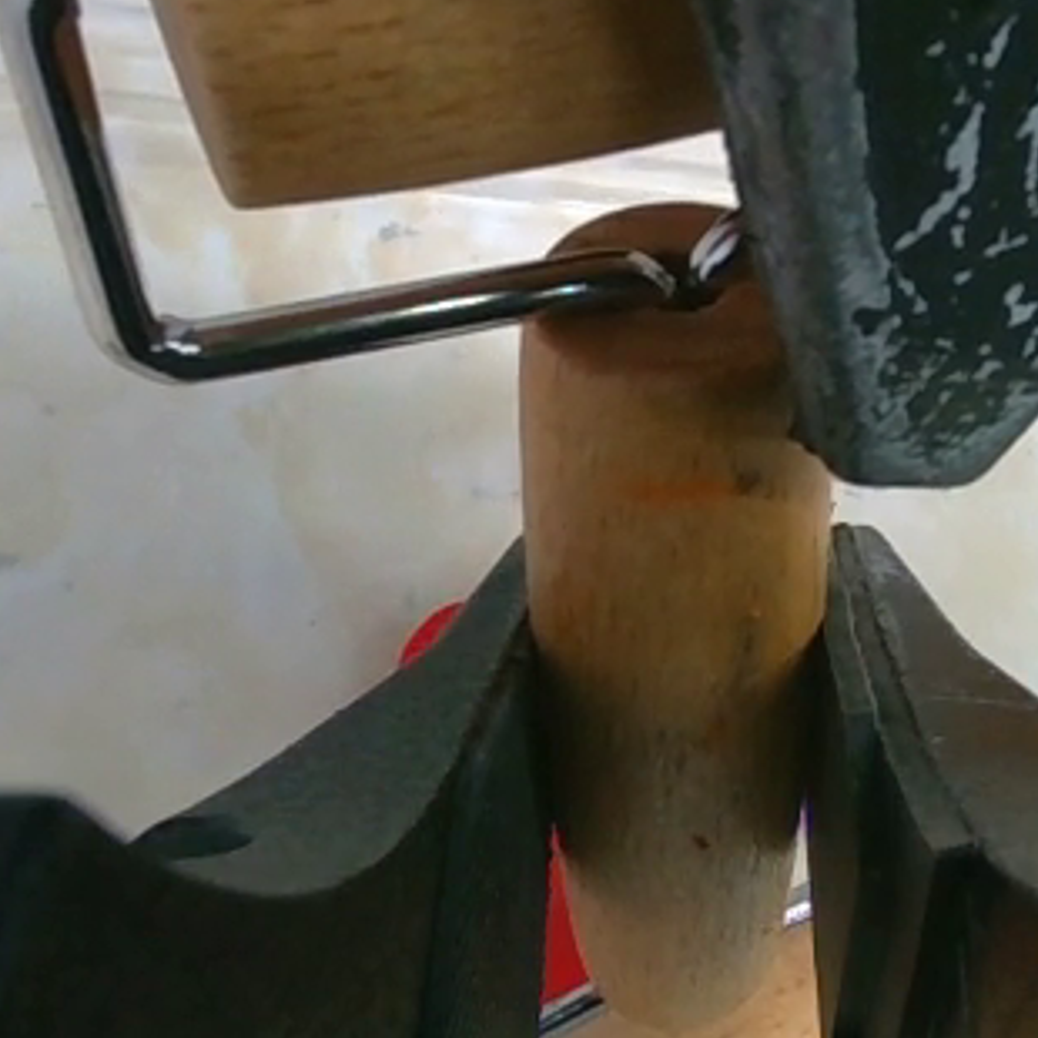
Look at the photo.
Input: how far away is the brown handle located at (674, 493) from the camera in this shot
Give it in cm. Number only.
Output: 10.4
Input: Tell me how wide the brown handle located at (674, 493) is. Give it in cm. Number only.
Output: 2.1
